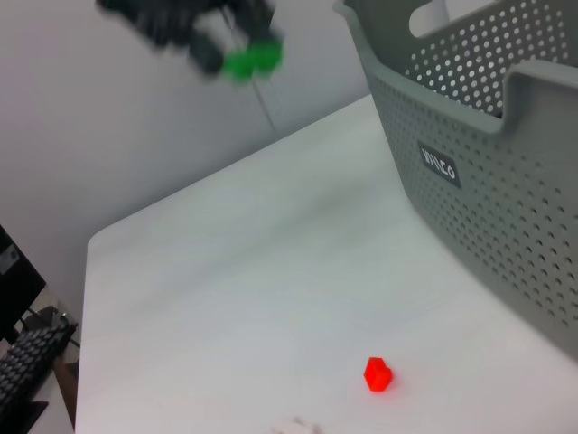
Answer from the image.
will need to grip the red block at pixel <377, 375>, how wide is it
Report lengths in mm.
19 mm
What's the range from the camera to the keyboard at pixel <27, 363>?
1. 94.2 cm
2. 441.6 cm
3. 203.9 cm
1.
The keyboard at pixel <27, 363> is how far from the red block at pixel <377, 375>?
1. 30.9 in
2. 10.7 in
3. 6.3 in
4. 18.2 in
1.
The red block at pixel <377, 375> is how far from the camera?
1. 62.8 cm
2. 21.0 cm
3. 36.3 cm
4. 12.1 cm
3.
